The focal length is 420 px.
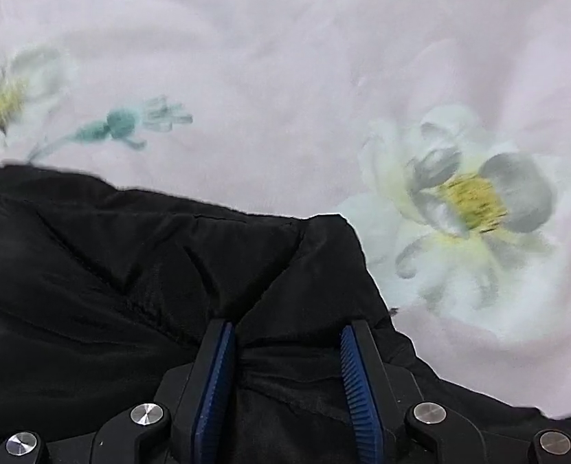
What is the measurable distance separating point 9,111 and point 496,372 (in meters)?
0.291

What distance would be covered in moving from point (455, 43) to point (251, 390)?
208mm

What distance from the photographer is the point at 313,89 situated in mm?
196

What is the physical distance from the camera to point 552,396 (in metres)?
0.117

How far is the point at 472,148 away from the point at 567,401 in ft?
0.371

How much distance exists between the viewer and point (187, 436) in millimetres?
77

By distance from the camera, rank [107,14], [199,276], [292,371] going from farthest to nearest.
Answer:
[107,14], [199,276], [292,371]

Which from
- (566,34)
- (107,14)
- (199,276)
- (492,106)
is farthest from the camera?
(107,14)

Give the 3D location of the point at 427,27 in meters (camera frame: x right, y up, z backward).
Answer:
(0.083, 0.120, -0.218)

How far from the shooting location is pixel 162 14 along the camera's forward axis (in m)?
0.247

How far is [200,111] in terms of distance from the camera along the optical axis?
197 millimetres

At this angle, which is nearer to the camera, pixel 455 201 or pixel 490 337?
pixel 490 337

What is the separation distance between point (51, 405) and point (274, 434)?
0.078 meters

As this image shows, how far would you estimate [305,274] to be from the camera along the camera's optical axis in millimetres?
139

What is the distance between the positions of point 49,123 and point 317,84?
0.150 m

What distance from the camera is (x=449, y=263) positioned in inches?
5.91

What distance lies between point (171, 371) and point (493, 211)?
13.3 cm

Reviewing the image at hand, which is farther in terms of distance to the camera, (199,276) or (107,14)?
(107,14)

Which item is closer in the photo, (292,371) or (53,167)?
(292,371)

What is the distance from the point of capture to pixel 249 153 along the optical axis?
18.1cm

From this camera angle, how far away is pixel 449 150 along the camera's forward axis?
0.568 ft

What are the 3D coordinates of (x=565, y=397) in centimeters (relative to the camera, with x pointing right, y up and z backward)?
(9.7, -5.7, -11.5)

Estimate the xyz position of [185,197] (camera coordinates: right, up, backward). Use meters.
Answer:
(-0.042, 0.014, -0.173)
